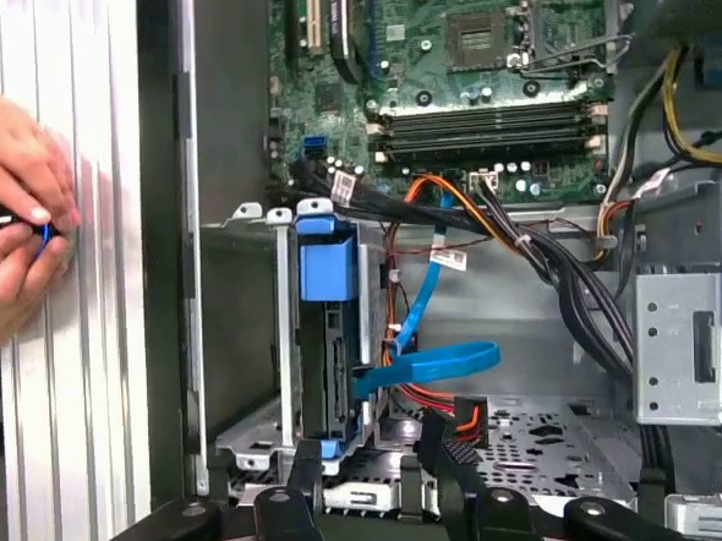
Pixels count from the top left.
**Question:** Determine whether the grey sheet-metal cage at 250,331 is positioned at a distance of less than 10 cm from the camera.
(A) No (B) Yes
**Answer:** A

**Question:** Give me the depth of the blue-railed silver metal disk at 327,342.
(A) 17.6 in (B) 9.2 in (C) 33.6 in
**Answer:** B

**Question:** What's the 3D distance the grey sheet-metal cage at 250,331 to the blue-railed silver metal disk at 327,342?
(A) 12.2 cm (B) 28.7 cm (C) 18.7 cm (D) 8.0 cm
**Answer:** A

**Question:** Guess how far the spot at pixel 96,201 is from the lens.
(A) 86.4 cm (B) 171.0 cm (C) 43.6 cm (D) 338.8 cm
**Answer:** C

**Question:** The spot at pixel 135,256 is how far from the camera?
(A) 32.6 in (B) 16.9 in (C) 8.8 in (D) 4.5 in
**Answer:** B

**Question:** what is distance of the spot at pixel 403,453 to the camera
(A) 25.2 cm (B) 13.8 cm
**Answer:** A

